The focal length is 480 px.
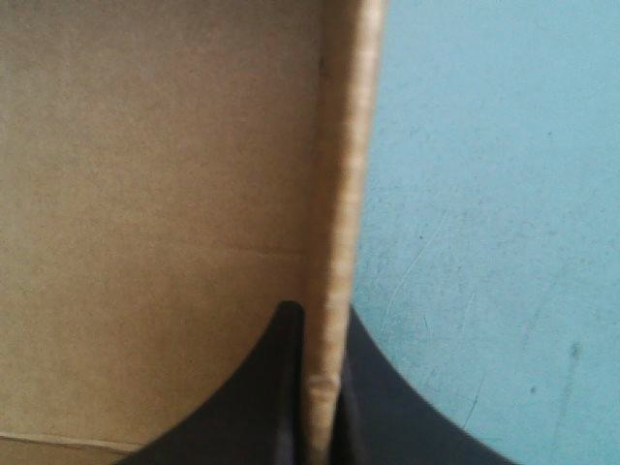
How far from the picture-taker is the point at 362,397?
7.7cm

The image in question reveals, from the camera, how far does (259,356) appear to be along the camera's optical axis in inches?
3.56

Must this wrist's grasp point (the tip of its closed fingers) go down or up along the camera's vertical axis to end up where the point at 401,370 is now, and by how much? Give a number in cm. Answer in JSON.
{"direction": "down", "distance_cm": 6.9}

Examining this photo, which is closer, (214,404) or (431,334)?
(214,404)

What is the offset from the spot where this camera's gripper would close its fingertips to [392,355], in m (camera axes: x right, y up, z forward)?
(0.052, -0.060, 0.183)

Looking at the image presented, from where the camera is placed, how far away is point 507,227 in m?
0.32

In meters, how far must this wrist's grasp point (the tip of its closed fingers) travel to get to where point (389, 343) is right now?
0.20

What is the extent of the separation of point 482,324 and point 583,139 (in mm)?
145

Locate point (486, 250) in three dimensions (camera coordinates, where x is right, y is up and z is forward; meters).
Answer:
(0.117, -0.027, 0.317)

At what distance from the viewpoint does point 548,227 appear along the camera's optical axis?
31.9 cm

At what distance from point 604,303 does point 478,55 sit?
186 millimetres

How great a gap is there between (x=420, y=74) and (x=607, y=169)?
14.1 cm

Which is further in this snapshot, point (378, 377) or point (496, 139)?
point (496, 139)

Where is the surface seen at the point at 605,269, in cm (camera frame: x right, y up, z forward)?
(19.3, -3.9, 31.4)

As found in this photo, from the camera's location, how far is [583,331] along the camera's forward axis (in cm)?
30.7

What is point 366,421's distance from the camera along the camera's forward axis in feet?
0.23

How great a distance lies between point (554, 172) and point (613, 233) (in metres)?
0.05

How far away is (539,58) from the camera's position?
341 millimetres

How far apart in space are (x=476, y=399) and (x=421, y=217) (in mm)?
118

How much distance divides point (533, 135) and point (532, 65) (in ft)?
0.17

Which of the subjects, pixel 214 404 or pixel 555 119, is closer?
pixel 214 404

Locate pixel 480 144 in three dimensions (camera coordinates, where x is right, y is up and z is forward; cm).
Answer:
(11.8, 4.5, 33.0)

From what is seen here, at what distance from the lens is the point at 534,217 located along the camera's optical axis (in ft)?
1.05

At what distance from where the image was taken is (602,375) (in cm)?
30.3

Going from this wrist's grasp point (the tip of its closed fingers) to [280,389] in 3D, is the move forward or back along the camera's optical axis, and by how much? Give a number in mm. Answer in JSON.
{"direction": "back", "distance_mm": 43}
